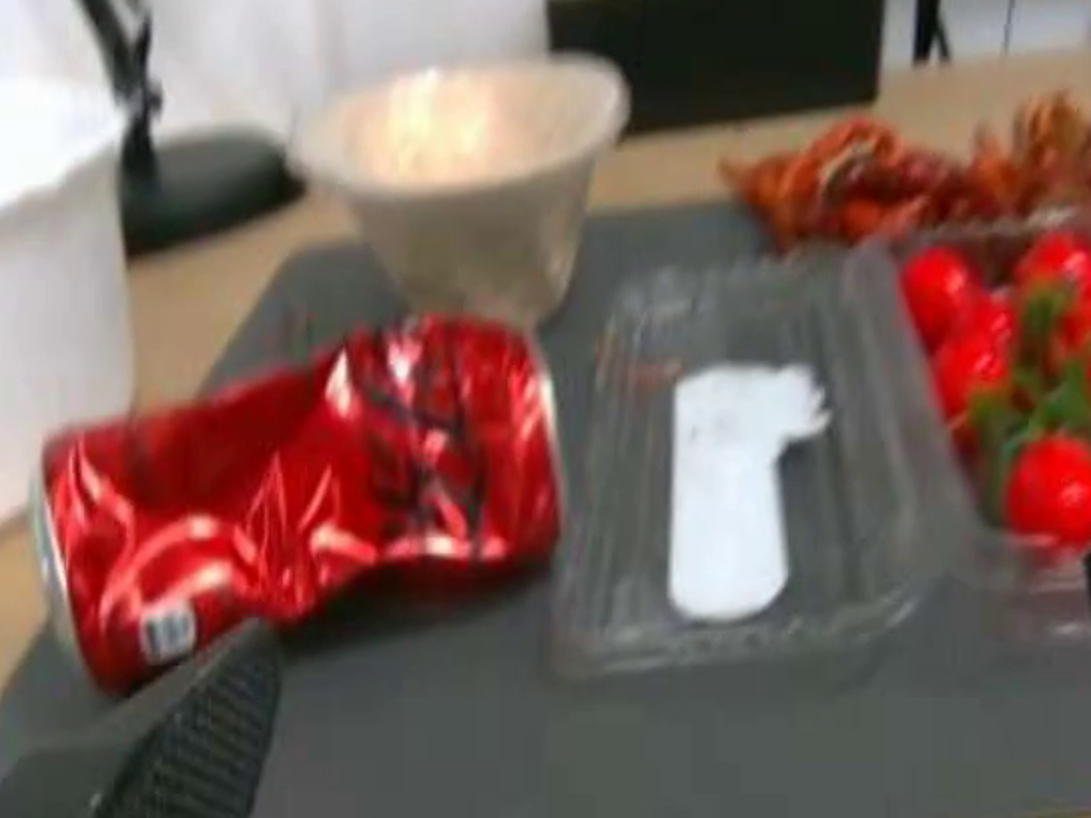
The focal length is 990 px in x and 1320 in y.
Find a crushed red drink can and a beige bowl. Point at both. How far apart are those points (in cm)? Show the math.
Crushed red drink can: at (398, 454), depth ≈ 27.4 cm
Beige bowl: at (458, 207), depth ≈ 36.5 cm
Offset across the image ≈ 7.4 cm
Depth offset = 36.5 - 27.4 = 9.1 cm
Straight-line distance = √(offset across the image² + depth offset²) = √(7.4² + 9.1²) = 11.7 cm
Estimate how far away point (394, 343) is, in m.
0.28
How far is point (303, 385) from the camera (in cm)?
27.5
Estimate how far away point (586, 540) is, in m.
0.30
